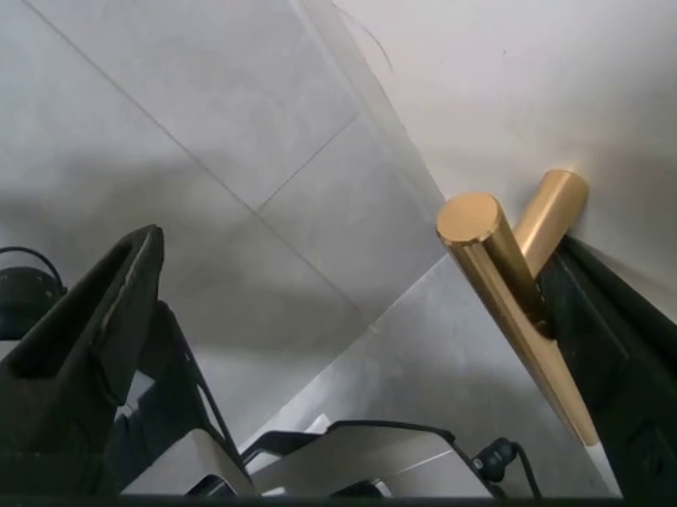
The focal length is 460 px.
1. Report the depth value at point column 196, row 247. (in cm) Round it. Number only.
64
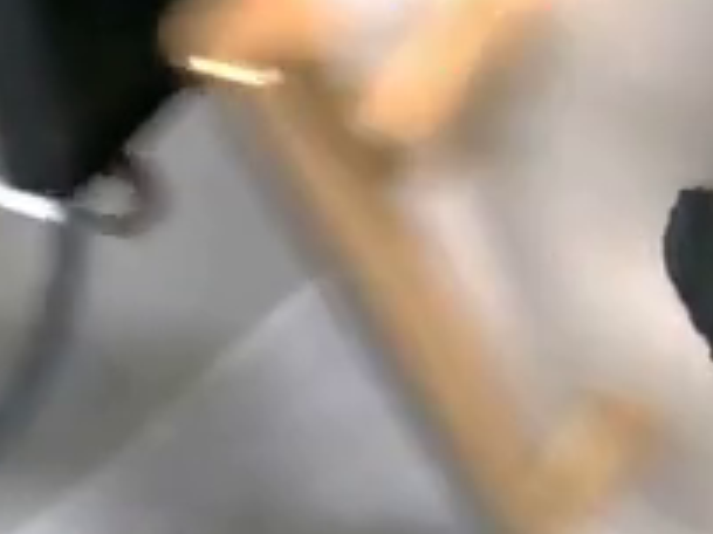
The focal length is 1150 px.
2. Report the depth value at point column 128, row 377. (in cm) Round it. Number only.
88
